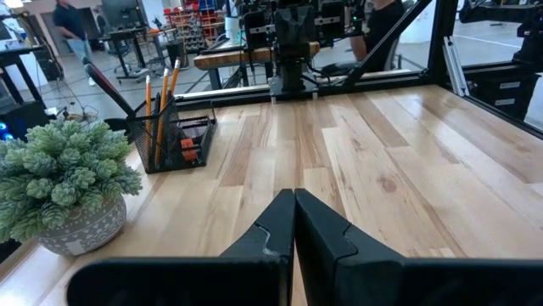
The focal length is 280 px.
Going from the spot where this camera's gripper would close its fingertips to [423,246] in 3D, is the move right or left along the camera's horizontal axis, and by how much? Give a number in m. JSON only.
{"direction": "right", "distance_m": 0.139}

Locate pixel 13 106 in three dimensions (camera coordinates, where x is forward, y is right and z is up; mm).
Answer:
(2848, -2717, 504)

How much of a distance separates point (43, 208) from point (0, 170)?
0.055m

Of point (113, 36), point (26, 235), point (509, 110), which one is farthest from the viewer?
point (113, 36)

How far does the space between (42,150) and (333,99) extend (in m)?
0.572

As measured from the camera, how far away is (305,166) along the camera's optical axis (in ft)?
1.405

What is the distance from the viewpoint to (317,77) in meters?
0.756

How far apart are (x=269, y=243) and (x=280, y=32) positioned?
0.539 metres

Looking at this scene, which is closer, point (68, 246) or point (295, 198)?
point (295, 198)

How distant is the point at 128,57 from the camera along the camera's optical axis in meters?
4.337

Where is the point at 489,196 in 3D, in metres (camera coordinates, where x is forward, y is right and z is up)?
(0.321, 0.255, -0.049)

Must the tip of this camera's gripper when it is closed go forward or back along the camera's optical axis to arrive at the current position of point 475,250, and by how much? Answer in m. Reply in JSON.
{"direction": "forward", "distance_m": 0.151}

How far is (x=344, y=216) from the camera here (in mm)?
322

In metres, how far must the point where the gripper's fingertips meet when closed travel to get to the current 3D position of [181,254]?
0.239

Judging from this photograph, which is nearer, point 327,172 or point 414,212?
point 414,212

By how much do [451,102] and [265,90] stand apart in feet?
1.474

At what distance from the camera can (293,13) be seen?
507 mm

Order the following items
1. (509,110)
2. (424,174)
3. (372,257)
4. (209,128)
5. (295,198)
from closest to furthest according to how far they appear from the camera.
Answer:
1. (372,257)
2. (295,198)
3. (424,174)
4. (209,128)
5. (509,110)

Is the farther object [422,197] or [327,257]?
[422,197]

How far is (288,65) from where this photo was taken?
692 mm

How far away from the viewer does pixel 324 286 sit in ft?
0.219

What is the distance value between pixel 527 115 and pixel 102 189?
957 mm

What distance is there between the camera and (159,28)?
161.87 inches

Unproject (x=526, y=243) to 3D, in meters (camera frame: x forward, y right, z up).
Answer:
(0.260, 0.242, -0.085)

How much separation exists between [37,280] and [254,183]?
0.268 meters

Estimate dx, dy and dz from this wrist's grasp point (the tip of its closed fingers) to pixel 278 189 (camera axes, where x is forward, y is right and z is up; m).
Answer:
(0.274, -0.002, -0.030)

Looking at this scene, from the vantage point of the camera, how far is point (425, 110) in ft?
1.820
